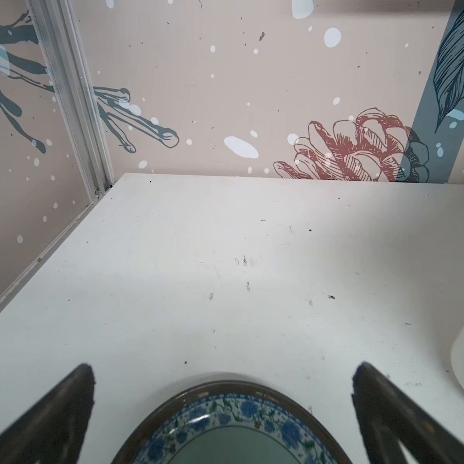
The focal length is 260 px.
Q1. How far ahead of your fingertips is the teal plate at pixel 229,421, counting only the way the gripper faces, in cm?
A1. 3.9 cm more.

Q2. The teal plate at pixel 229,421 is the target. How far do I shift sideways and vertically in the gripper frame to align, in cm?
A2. Go 0.7 cm to the right and 9.9 cm down.

